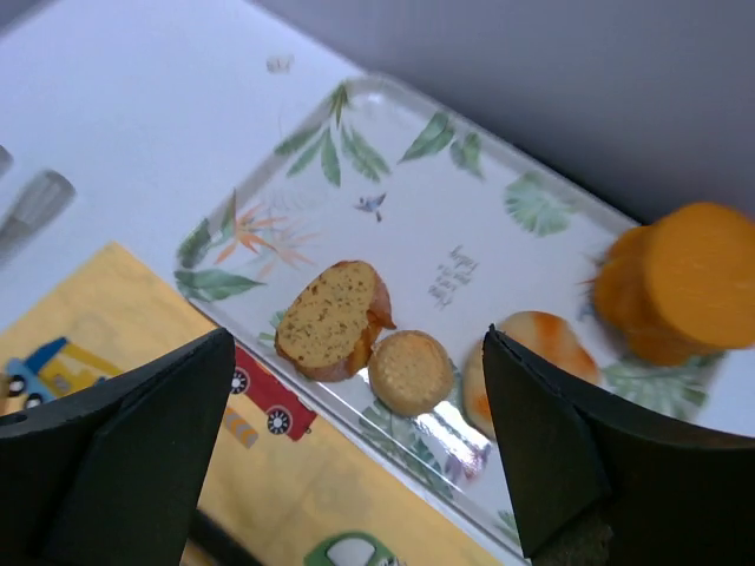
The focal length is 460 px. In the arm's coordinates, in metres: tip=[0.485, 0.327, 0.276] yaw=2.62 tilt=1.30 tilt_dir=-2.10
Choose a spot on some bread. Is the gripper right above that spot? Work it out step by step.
Bread: at (328, 330)
Spot straight below the gripper: (357, 430)
Error right in the image ≈ -0.025 m
Error up in the image ≈ 0.076 m
Image right, in the arm's axes = (cos(yaw), sin(yaw)) = (cos(2.62), sin(2.62)) = (-0.867, 0.498)
Image up, in the arm's axes = (-sin(yaw), cos(yaw)) = (-0.498, -0.867)
Move = error right * image right + error up * image up = -0.025 * (-0.867, 0.498) + 0.076 * (-0.498, -0.867) = (-0.016, -0.078) m
New position = tip + move = (0.485, 0.327) + (-0.016, -0.078) = (0.469, 0.249) m
Distance to move = sqrt((-0.016)^2 + (-0.078)^2) = 0.080 m
Lined up (within 0.02 m)? 0.080 >= 0.02, so no
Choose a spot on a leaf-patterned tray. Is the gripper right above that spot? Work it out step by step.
Leaf-patterned tray: at (476, 235)
Spot straight below the gripper: (357, 430)
Error right in the image ≈ 0.109 m
Error up in the image ≈ 0.180 m
Image right, in the arm's axes = (cos(yaw), sin(yaw)) = (cos(2.62), sin(2.62)) = (-0.867, 0.498)
Image up, in the arm's axes = (-sin(yaw), cos(yaw)) = (-0.498, -0.867)
Move = error right * image right + error up * image up = 0.109 * (-0.867, 0.498) + 0.180 * (-0.498, -0.867) = (-0.184, -0.102) m
New position = tip + move = (0.485, 0.327) + (-0.184, -0.102) = (0.301, 0.225) m
Distance to move = sqrt((-0.184)^2 + (-0.102)^2) = 0.210 m
Lined up (within 0.02 m)? 0.210 >= 0.02, so no
